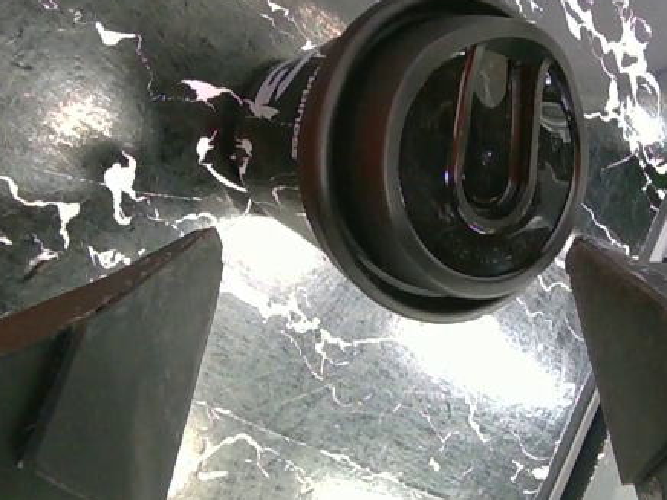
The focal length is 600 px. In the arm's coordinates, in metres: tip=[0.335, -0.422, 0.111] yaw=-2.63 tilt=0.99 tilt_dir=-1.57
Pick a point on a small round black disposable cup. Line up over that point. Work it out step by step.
Small round black disposable cup: at (320, 126)
Going straight down, the gripper lands at: (398, 247)
Error right in the image ≈ -0.021 m
Error up in the image ≈ 0.029 m
Image right, in the arm's axes = (cos(yaw), sin(yaw)) = (cos(-2.63), sin(-2.63)) = (-0.872, -0.490)
Image up, in the arm's axes = (-sin(yaw), cos(yaw)) = (0.490, -0.872)
Move = error right · image right + error up · image up = -0.021 · (-0.872, -0.490) + 0.029 · (0.490, -0.872) = (0.033, -0.015) m
Goal = tip + move = (0.335, -0.422) + (0.033, -0.015) = (0.368, -0.437) m
Distance to move = √(0.033² + (-0.015)²) = 0.036 m
Lined up already (within 0.02 m)? 0.036 ≥ 0.02, so no
